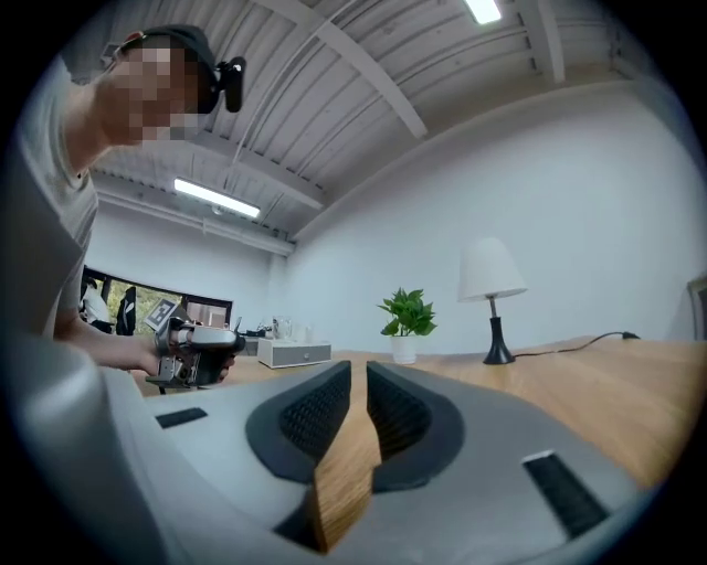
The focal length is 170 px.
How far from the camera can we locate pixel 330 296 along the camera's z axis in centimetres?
211.5

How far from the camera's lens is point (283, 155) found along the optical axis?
1.830 meters

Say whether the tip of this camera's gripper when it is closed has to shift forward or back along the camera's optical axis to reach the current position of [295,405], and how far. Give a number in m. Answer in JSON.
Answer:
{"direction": "back", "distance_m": 0.047}

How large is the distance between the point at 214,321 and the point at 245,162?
9.735 ft

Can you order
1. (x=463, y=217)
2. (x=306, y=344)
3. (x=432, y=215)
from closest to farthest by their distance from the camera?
(x=306, y=344), (x=463, y=217), (x=432, y=215)

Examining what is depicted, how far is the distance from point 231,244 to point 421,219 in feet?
11.994

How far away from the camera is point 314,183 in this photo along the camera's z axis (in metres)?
2.359

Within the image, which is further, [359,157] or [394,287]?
[359,157]

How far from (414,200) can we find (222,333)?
1693mm

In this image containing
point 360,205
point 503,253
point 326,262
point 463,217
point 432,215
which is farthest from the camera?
point 326,262

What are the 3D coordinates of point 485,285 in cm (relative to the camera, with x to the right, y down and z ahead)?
(36.5, 0.8, 38.9)

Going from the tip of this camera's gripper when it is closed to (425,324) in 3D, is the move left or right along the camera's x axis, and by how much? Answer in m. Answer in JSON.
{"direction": "right", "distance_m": 0.273}

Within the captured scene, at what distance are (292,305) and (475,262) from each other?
2889 mm

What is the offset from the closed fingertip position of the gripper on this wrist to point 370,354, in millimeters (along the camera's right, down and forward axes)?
(96, 305, 677)

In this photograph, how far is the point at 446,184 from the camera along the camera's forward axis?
1.218m

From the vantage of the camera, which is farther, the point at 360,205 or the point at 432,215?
the point at 360,205

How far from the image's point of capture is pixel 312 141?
5.494ft

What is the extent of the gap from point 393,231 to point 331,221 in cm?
119.7

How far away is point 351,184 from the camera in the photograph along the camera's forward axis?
2.043 metres

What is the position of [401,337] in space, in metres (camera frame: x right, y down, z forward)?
(0.173, 0.194, 0.563)

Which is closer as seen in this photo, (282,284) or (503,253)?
(503,253)

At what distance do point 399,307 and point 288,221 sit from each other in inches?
134.20

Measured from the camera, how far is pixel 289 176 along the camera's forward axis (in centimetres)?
207.6

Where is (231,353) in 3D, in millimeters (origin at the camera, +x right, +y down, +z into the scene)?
(-210, 124, 240)

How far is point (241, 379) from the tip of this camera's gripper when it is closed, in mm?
387

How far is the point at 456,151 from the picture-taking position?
1.155m

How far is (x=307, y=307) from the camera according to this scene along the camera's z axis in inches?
97.58
